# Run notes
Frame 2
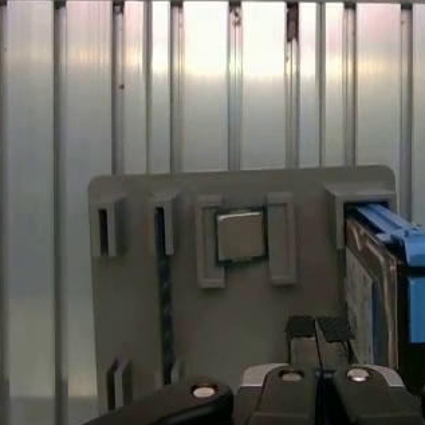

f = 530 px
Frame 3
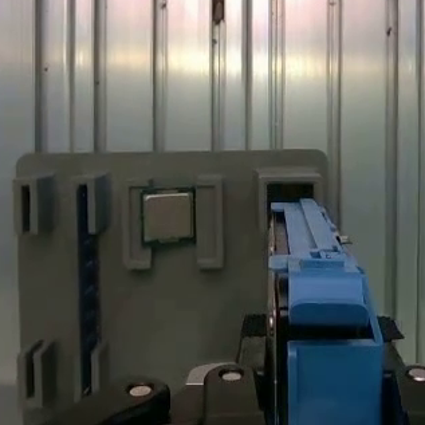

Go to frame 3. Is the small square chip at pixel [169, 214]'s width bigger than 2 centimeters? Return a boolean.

True

